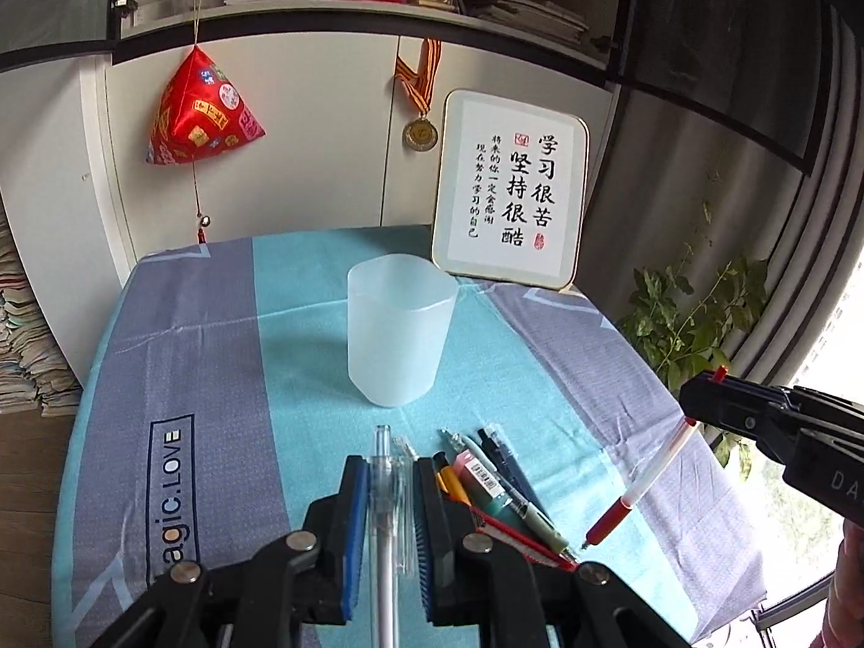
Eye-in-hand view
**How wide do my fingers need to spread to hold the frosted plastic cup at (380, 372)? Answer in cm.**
7.1

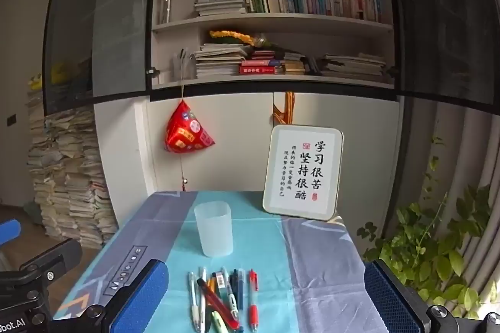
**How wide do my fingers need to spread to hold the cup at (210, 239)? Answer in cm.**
6.5

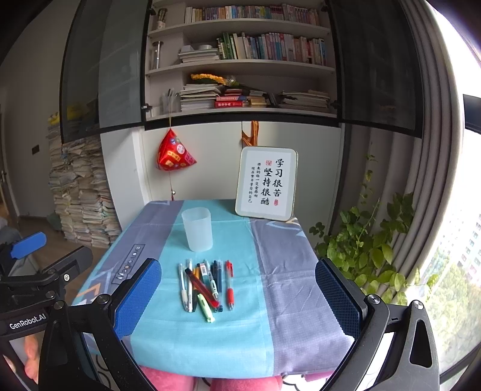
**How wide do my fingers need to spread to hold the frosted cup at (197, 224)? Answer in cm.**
6.6

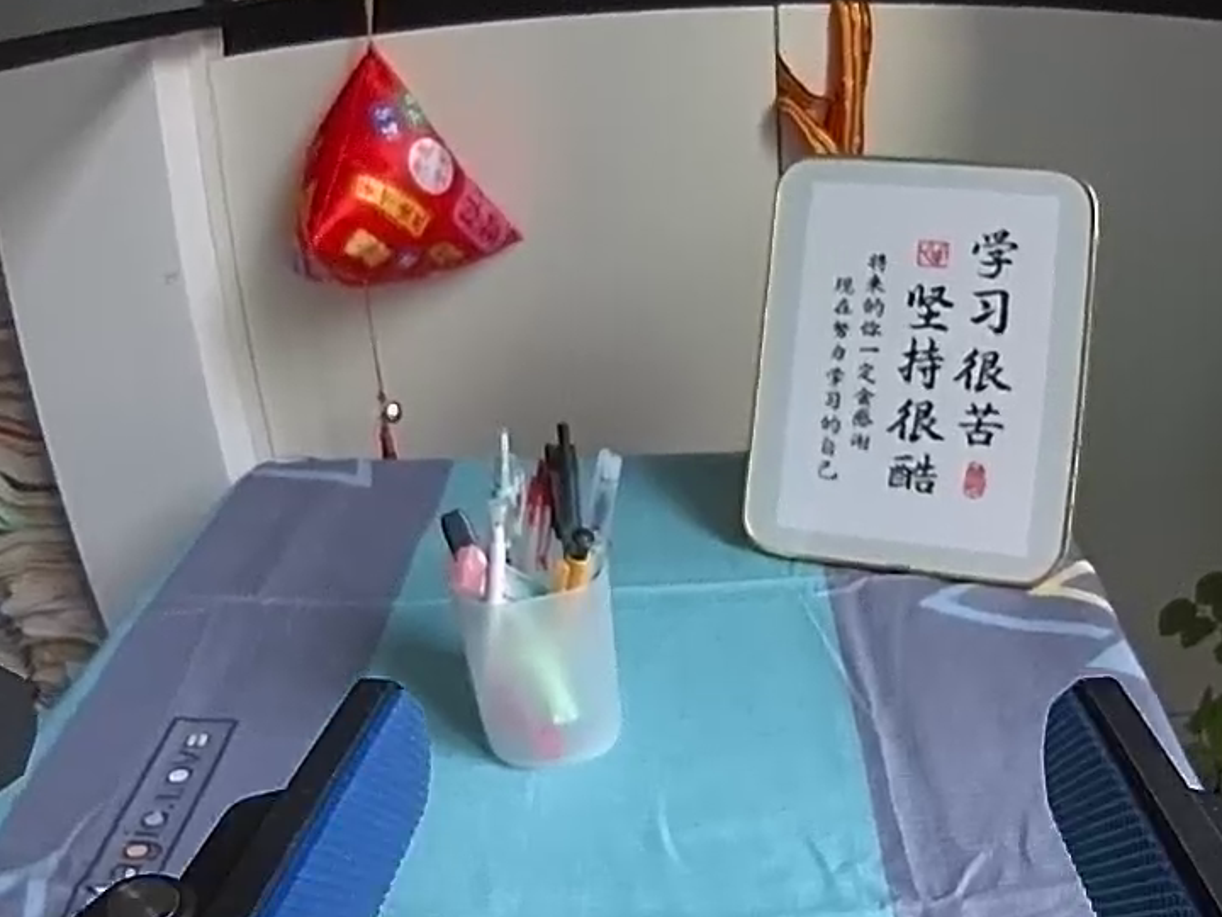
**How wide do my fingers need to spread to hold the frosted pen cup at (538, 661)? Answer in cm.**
6.7

